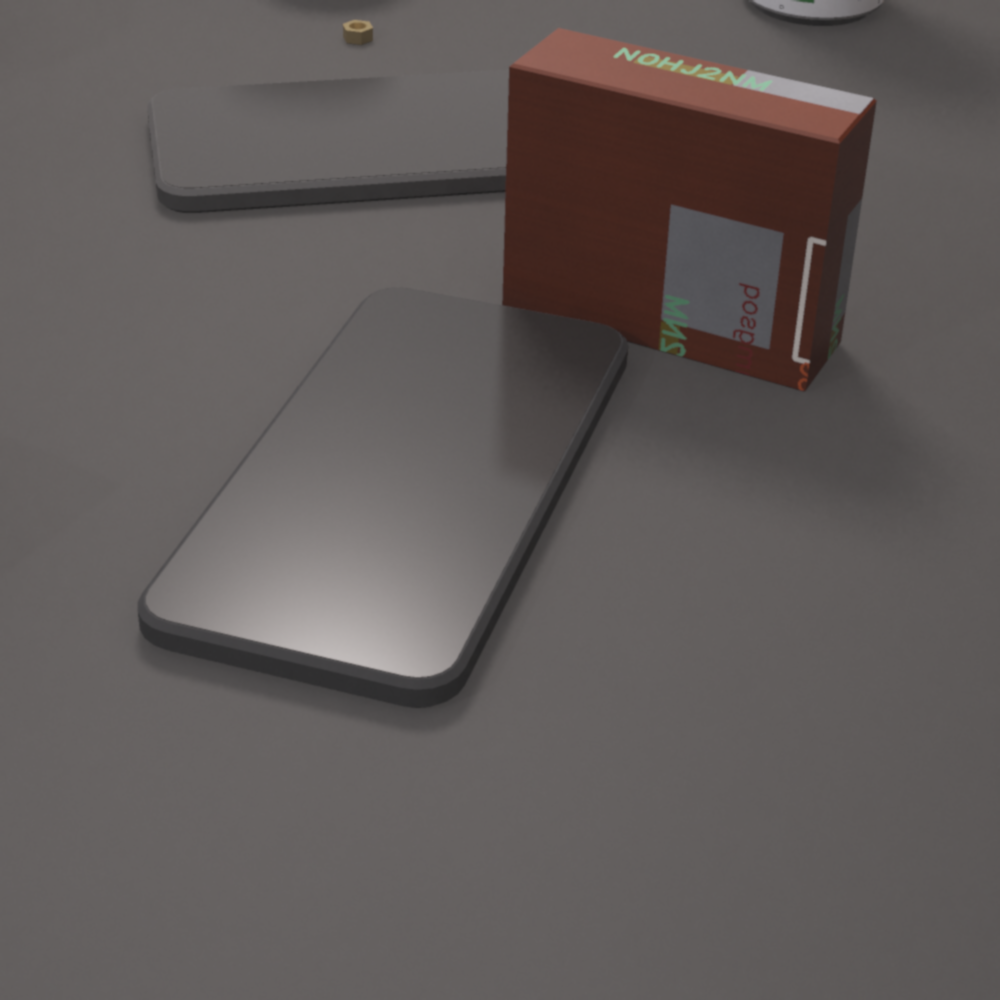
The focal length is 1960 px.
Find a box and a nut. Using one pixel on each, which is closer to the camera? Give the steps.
Box: pixel (684, 203), depth ≈ 50.1 cm
Nut: pixel (357, 32), depth ≈ 68.8 cm
Comparison: 50.1 < 68.8
Answer: box
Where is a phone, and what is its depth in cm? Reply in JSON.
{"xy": [391, 499], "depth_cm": 45.8}
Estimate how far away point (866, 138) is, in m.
0.49
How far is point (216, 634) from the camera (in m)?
0.42
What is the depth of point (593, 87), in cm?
49.6
